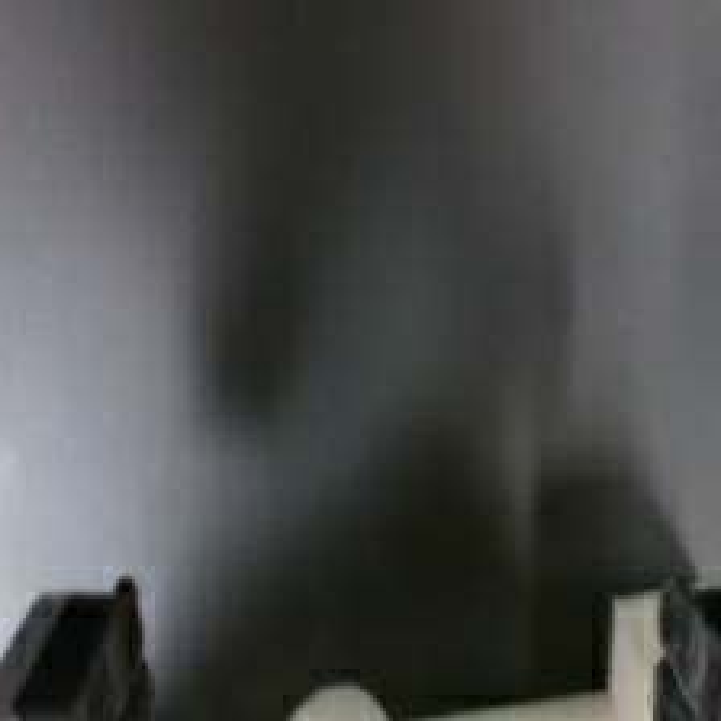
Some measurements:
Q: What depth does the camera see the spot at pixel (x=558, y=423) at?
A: approximately 10.5 cm
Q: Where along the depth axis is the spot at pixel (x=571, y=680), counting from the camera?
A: approximately 11.9 cm
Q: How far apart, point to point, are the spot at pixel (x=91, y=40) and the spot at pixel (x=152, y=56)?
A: approximately 1.0 cm
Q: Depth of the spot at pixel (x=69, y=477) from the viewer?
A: approximately 10.4 cm
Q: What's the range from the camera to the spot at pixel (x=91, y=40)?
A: approximately 8.6 cm
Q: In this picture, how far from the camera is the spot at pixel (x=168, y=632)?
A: approximately 11.2 cm
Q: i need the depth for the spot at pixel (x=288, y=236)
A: approximately 9.5 cm
